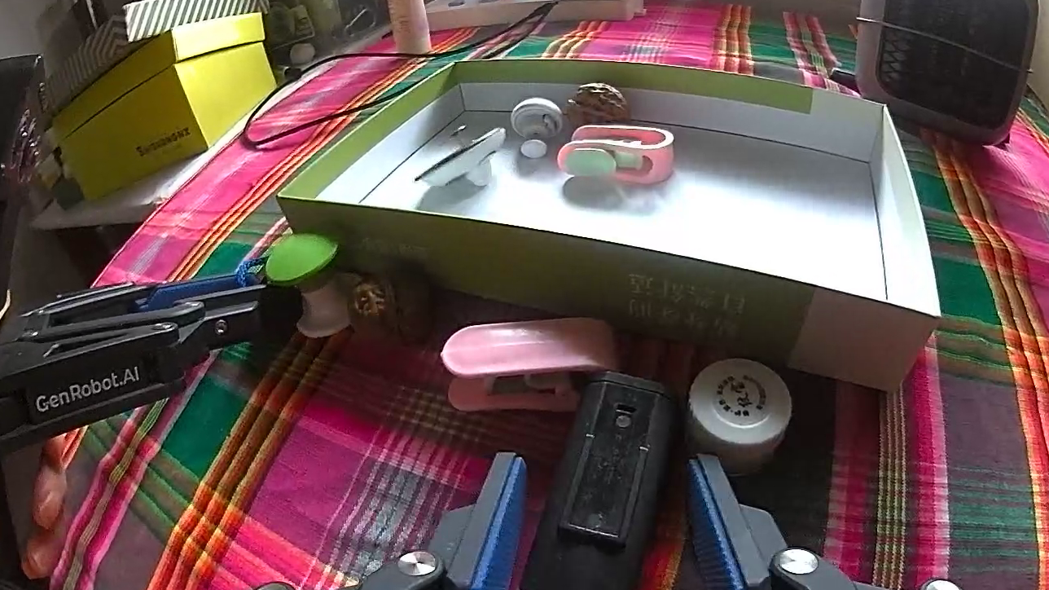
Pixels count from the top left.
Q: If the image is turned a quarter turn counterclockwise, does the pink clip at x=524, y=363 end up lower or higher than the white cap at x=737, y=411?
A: lower
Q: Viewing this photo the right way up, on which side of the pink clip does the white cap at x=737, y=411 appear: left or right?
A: right
